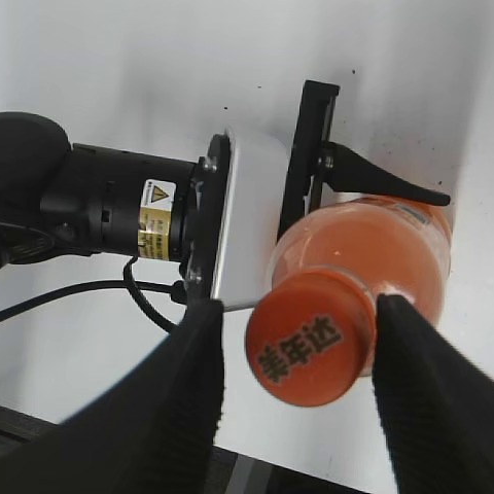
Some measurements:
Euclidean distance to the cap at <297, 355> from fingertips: 1 centimetre
